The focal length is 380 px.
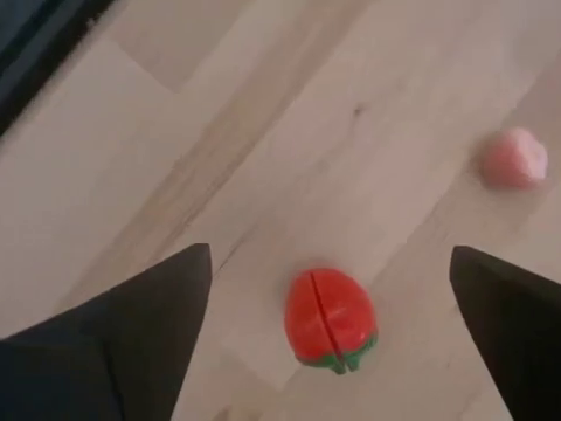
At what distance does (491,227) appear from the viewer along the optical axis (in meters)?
0.209

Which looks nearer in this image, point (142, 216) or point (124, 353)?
point (124, 353)

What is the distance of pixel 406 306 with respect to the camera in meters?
0.209

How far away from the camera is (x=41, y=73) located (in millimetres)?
184

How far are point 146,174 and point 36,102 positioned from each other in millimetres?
62

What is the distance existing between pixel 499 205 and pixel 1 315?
0.270m

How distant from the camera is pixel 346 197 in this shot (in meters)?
0.201

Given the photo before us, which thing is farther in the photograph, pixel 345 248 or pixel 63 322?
pixel 345 248

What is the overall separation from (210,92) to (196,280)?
0.123 m

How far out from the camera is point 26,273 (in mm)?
193

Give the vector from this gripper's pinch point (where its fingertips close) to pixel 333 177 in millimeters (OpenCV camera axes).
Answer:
(14, -35, 91)

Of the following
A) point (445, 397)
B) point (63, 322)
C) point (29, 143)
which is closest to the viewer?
point (63, 322)

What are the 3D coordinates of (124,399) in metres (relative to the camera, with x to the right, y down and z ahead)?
(-0.027, 0.033, 0.066)

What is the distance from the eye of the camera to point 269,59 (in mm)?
192

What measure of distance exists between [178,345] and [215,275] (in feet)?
0.372

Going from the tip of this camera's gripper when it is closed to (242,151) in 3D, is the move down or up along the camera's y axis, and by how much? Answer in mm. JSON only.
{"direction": "up", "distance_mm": 48}

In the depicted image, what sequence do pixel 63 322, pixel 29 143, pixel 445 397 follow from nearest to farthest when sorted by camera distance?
pixel 63 322 → pixel 29 143 → pixel 445 397

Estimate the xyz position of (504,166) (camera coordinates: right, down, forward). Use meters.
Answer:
(0.112, -0.022, 0.185)

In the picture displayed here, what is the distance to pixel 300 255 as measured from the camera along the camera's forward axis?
202 millimetres

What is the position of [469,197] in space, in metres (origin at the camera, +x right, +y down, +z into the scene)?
(0.105, -0.008, 0.206)

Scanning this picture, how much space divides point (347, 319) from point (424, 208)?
0.079m

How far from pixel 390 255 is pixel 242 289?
82 millimetres

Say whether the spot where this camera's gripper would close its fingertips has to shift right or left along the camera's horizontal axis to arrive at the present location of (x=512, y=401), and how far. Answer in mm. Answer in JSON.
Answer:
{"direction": "right", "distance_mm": 36}

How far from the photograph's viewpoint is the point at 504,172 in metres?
0.186

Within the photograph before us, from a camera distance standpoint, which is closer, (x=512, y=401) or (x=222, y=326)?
(x=512, y=401)

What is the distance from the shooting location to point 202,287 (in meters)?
0.101

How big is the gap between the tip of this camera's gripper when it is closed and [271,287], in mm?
99
